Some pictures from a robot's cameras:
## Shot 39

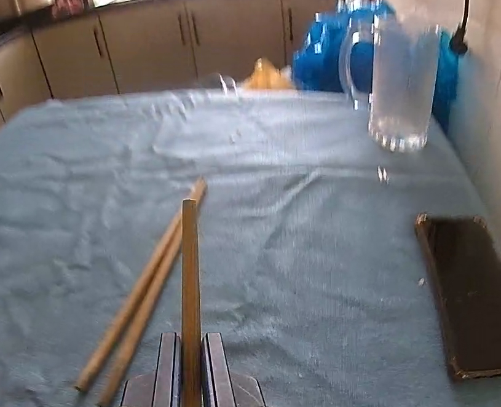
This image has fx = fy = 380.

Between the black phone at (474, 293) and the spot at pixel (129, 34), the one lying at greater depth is the spot at pixel (129, 34).
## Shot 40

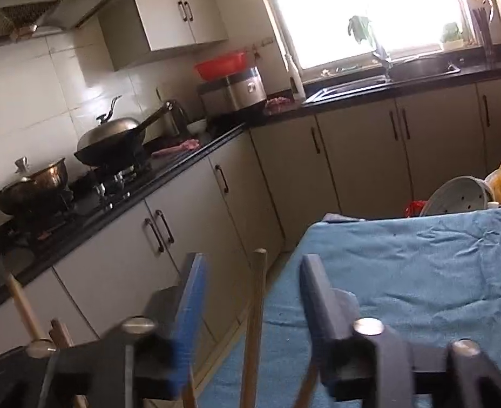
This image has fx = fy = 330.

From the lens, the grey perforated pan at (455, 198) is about 74.6 cm away.
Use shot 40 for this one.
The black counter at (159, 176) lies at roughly 111.0 cm from the camera.
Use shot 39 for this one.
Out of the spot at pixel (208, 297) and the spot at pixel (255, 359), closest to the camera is the spot at pixel (255, 359).
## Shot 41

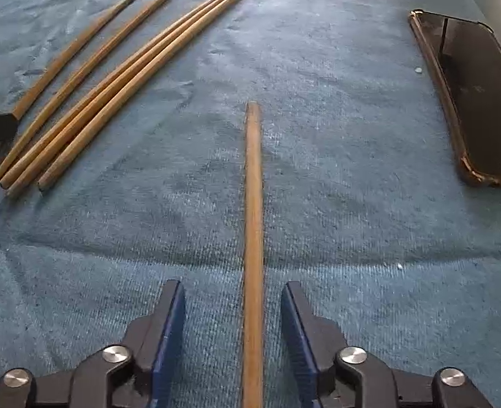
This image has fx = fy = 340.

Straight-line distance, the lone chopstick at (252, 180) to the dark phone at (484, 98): 16.0 cm.
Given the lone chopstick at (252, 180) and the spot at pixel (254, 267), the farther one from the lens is the lone chopstick at (252, 180).
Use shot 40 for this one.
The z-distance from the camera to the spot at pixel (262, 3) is 179.0 cm.
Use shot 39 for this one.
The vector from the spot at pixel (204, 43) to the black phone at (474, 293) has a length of 140.0 cm.
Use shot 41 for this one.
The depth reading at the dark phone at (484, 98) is 17.0 cm.
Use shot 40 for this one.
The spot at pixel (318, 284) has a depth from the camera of 10.3 cm.
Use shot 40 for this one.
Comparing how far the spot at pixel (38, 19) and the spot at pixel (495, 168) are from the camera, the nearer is the spot at pixel (38, 19).
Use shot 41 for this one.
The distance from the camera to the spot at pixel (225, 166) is 16.5 cm.
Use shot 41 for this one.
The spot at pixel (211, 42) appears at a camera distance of 21.6 cm.
